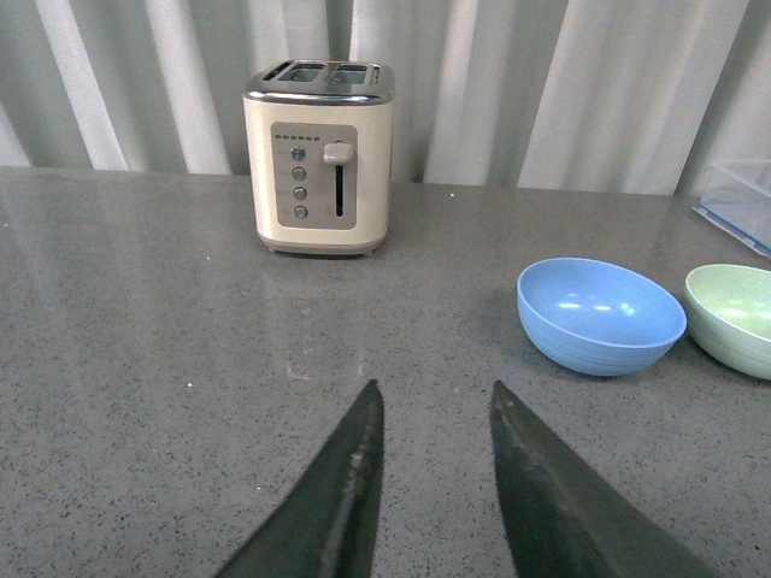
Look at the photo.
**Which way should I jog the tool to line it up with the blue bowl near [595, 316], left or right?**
Right.

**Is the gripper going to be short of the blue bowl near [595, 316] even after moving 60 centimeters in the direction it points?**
No.

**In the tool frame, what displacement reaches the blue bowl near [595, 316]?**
Right 18.8 centimeters, down 17.0 centimeters and forward 30.0 centimeters.

